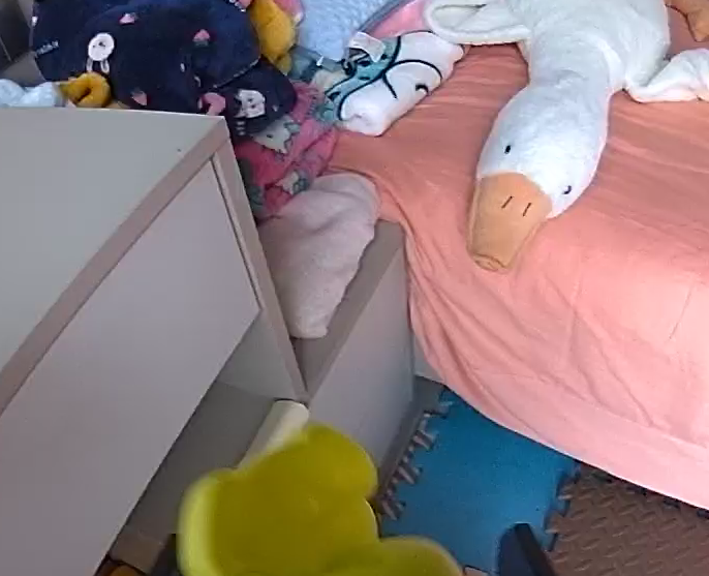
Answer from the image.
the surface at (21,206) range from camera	36.8 cm.
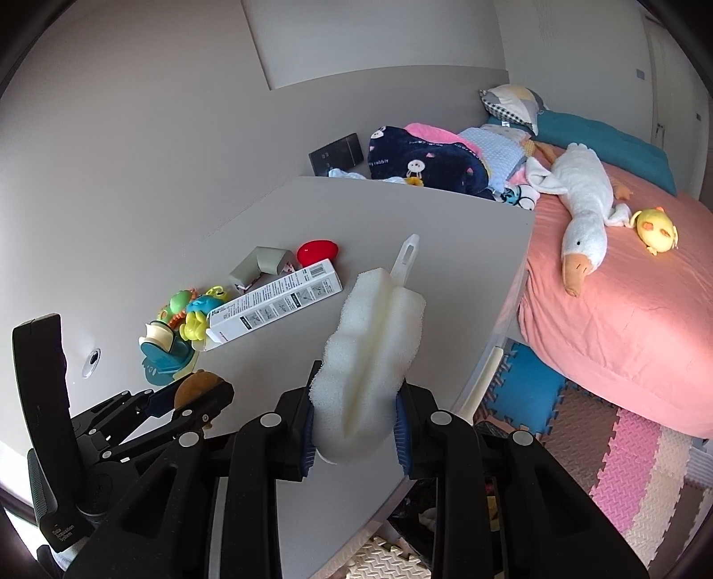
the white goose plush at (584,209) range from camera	57.9 cm.
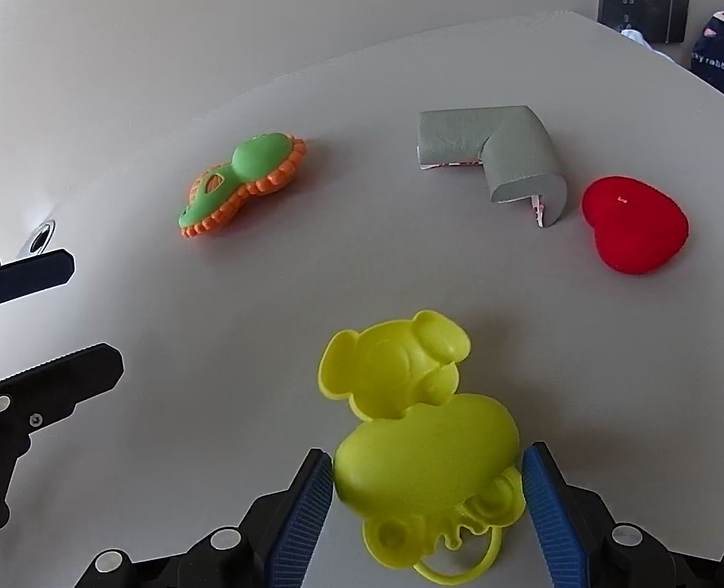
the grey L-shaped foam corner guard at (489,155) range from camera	16.7 cm.
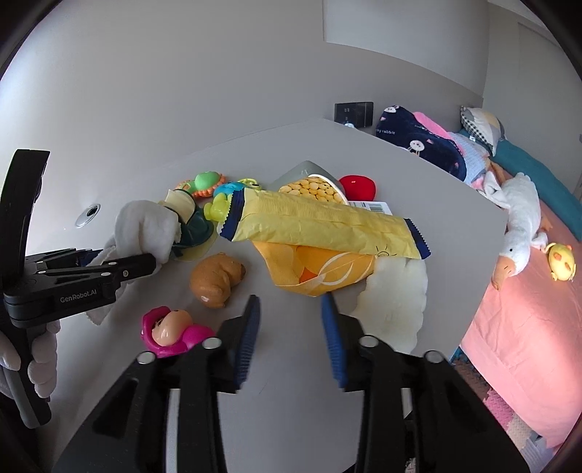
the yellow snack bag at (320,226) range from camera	13.4 cm.
